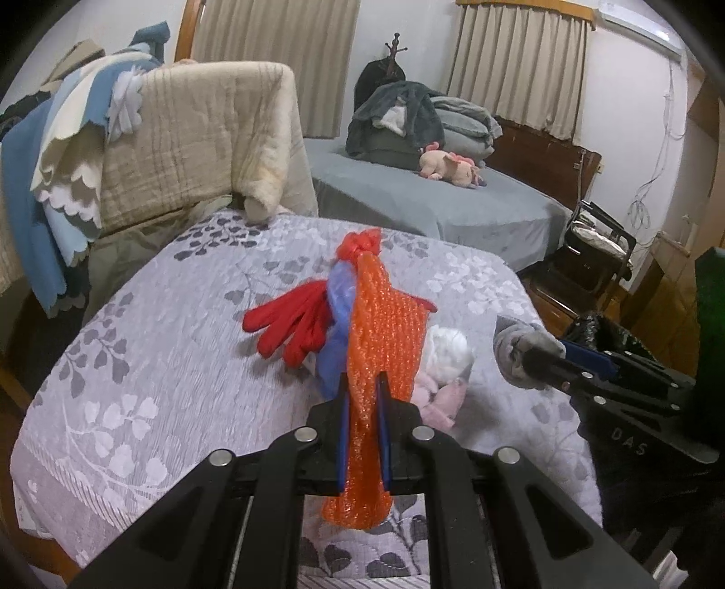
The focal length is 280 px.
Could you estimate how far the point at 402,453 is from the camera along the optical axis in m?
0.070

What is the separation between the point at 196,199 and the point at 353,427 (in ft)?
1.668

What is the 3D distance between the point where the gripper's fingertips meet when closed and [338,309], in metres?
0.071

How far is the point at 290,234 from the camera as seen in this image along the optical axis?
41.7 centimetres

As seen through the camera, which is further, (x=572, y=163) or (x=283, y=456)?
(x=572, y=163)

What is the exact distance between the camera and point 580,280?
5.350 feet

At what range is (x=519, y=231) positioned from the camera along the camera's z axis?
3.547ft

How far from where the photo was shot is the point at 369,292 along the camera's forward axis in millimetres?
133

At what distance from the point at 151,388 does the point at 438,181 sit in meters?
1.288

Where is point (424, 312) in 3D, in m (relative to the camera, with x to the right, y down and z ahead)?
(0.040, 0.003, 0.173)

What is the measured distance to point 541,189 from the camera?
1867 mm

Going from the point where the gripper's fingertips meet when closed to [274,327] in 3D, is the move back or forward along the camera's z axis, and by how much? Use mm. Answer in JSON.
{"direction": "forward", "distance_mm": 75}

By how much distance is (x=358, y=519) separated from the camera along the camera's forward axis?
8.5 centimetres

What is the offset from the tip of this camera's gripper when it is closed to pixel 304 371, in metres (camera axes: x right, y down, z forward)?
(-0.049, 0.019, 0.100)

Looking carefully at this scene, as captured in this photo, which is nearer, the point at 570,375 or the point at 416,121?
the point at 570,375

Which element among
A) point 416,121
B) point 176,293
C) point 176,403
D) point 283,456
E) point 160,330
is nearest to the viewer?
point 283,456

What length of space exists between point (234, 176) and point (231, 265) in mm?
245

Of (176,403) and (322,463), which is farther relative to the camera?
(176,403)

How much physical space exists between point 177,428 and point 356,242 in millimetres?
286

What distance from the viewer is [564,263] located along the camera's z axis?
1.746m

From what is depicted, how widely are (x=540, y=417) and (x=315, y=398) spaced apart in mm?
213

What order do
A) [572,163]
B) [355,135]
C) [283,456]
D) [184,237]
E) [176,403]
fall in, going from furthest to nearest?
[572,163] → [355,135] → [184,237] → [176,403] → [283,456]

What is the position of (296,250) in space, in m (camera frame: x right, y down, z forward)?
(-0.094, -0.084, 0.384)

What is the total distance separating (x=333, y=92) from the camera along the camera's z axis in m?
2.054

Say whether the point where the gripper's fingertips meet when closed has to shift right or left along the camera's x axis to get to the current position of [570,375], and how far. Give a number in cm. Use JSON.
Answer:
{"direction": "right", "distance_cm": 11.8}

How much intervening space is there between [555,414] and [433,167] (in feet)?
3.998

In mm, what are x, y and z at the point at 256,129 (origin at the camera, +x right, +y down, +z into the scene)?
(-193, -328, 403)
